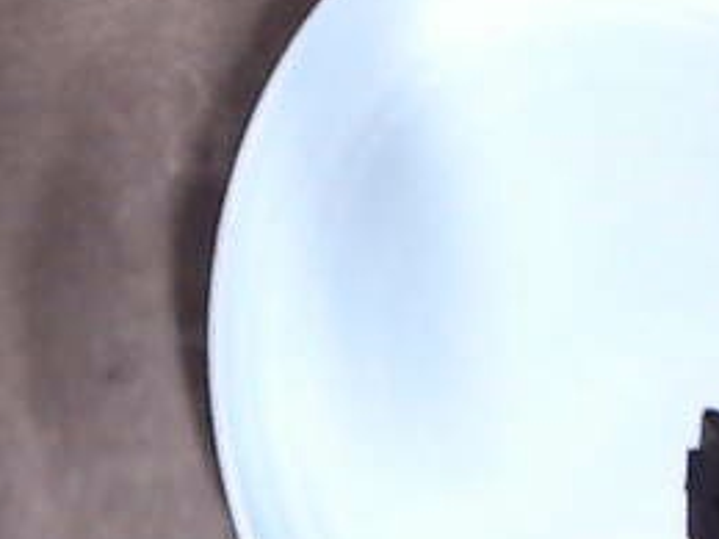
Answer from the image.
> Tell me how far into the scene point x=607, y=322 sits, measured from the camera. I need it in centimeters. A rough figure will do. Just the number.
26
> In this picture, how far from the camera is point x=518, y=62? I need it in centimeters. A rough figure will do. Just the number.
26
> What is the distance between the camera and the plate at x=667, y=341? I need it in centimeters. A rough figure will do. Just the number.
26
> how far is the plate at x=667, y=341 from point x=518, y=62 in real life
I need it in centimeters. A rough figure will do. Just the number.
7
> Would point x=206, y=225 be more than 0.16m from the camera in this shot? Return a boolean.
true
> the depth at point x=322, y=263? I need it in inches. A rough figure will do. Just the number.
10
